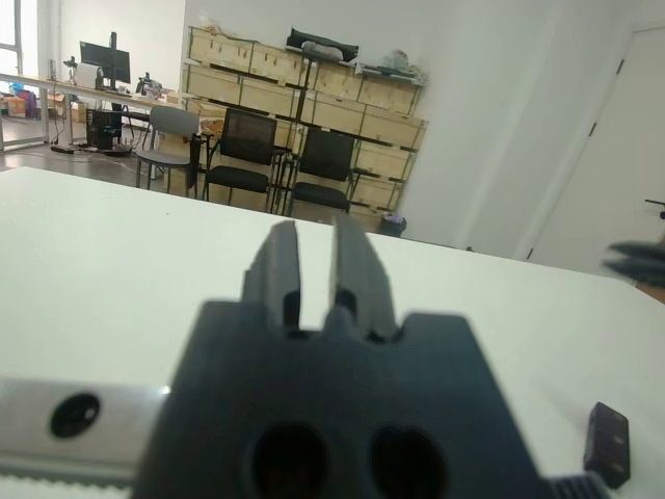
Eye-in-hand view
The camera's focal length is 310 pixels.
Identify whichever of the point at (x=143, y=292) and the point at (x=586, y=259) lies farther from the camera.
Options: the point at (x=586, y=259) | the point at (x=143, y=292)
the point at (x=586, y=259)
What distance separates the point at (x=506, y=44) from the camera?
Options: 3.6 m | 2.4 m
2.4 m
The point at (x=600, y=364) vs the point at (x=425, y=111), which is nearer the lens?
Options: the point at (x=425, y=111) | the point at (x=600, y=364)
the point at (x=600, y=364)
